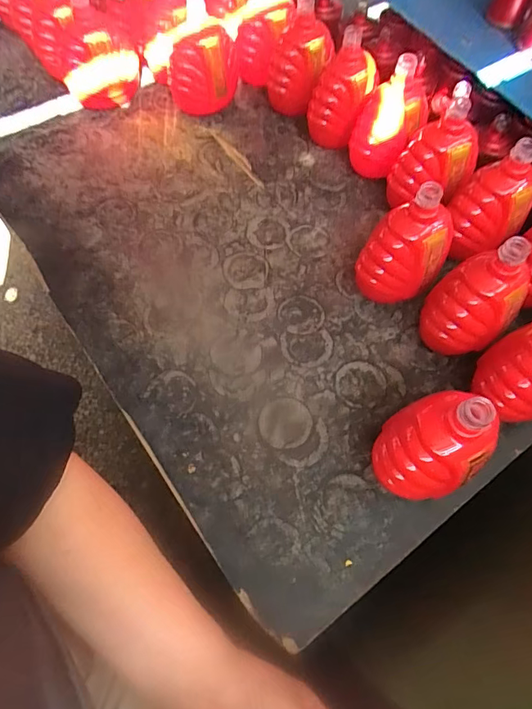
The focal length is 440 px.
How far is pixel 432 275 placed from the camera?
55.6cm

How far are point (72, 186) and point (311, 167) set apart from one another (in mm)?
398

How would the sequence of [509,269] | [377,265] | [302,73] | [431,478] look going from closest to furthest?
[431,478] < [509,269] < [377,265] < [302,73]

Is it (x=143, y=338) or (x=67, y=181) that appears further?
(x=67, y=181)

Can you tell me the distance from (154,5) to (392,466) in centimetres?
76.6

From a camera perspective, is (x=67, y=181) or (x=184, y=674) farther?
(x=67, y=181)

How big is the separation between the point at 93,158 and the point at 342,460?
64.9 centimetres

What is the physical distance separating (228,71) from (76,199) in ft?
1.090

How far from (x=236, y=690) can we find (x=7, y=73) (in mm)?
1021

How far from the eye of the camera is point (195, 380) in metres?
0.563

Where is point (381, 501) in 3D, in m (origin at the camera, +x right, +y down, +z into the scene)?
(0.129, 0.165, 0.491)

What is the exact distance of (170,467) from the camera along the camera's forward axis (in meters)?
0.513

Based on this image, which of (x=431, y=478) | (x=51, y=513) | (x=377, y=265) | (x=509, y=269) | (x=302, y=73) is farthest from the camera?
(x=302, y=73)

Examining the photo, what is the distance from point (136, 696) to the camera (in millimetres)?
335

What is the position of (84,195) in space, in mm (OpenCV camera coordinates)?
(-297, -260, 716)

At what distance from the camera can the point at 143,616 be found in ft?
1.112

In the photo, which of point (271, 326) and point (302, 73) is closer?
point (271, 326)

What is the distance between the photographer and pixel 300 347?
58.7 cm

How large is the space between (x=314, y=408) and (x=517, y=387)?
223mm

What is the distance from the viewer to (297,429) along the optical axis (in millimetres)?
531

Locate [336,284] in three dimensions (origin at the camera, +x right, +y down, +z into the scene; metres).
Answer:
(0.101, -0.101, 0.631)

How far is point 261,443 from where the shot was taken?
52.4cm

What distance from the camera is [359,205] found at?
68.7cm
